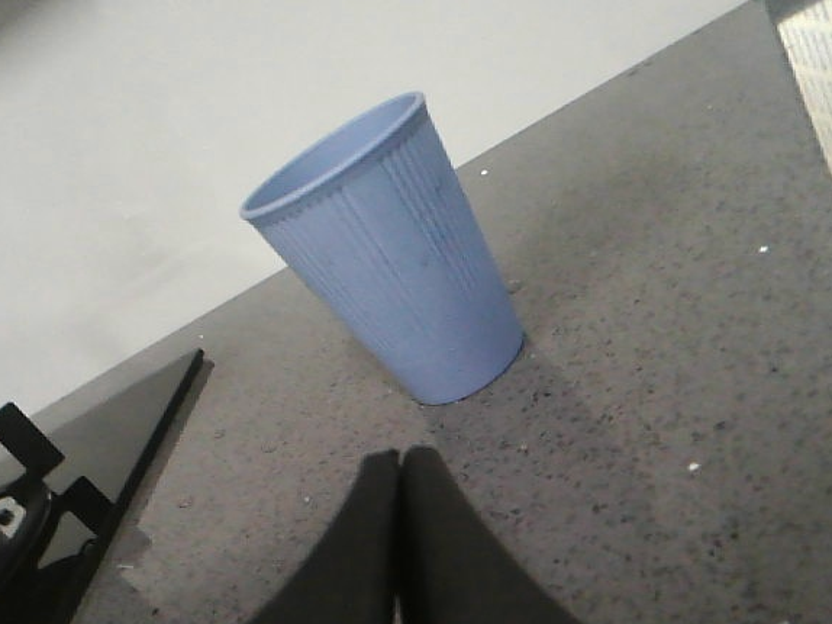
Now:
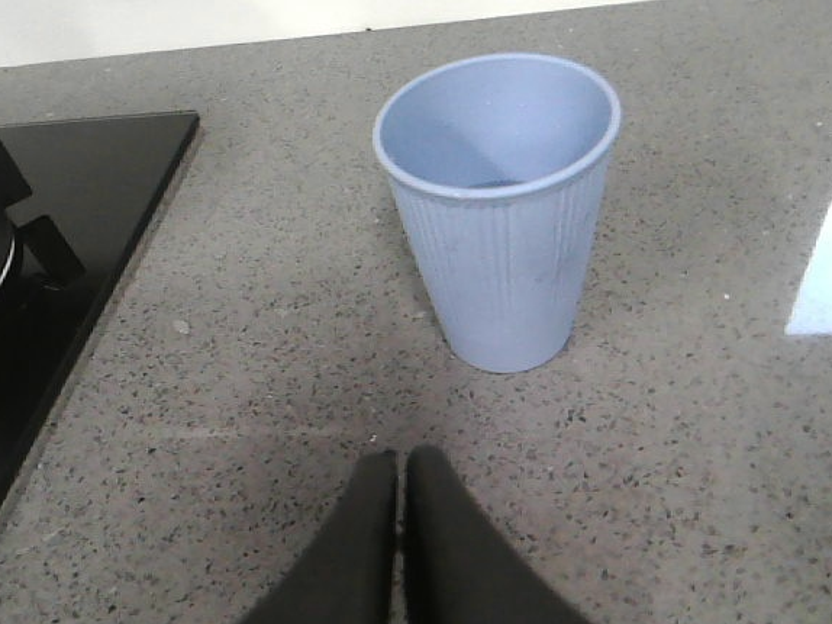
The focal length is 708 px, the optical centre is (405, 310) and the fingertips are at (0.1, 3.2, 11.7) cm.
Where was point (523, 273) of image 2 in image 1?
[401, 259]
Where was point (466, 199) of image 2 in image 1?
[302, 197]
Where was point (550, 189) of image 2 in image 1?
[368, 159]
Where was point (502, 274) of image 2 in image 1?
[384, 269]
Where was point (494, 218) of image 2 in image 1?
[338, 207]
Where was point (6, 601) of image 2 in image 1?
out of view
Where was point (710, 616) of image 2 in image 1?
[718, 492]
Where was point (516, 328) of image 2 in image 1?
[440, 328]
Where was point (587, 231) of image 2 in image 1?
[450, 204]
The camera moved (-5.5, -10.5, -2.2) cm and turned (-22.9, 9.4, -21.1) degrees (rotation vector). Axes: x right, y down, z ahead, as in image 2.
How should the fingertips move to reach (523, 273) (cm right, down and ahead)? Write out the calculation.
Same point in image 1: (401, 259)
Lens distortion: small
Corrected for the turn = (401, 259) rotated by (22.9, -9.4, 21.1) degrees = (356, -68)
Shift in y = -68 − 273 = -341 px
Pixels from centre = -68 − 310 = -378 px
Depth = (focal length × move down − pixels from centre × move ahead) ÷ shift = (708 × (-10.5) − (-378) × (-2.2)) ÷ (-341) = (-7434 − 831.6) ÷ (-341) = -8265.6 ÷ (-341) = 24.2 cm
Right of the camera = (x − centre x) × depth ÷ focal length = (523 − 405) × 24.2 ÷ 708 = 4.0 cm
Down from the camera = (y − centre y) × depth ÷ focal length = (273 − 310) × 24.2 ÷ 708 = -1.3 cm
From the fingertips = (right, down, depth) − fingertips = (4.0, -1.3, 24.2) − (0.1, 3.2, 11.7) = (3.9, -4.5, 12.5) cm
Between the fingers? no
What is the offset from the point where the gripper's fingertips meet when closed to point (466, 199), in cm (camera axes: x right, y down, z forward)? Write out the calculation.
Same point in image 1: (302, 197)
Lens distortion: small
Corrected for the turn = (302, 197) rotated by (22.9, -9.4, 21.1) degrees = (270, -200)
Shift in y = -200 − 199 = -399 px
Pixels from centre = -200 − 310 = -510 px
Depth = (focal length × move down − pixels from centre × move ahead) ÷ shift = (708 × (-10.5) − (-510) × (-2.2)) ÷ (-399) = (-7434 − 1122) ÷ (-399) = -8556 ÷ (-399) = 21.4 cm
Right of the camera = (x − centre x) × depth ÷ focal length = (466 − 405) × 21.4 ÷ 708 = 1.8 cm
Down from the camera = (y − centre y) × depth ÷ focal length = (199 − 310) × 21.4 ÷ 708 = -3.4 cm
From the fingertips = (right, down, depth) − fingertips = (1.8, -3.4, 21.4) − (0.1, 3.2, 11.7) = (1.7, -6.6, 9.7) cm
Between the fingers? no
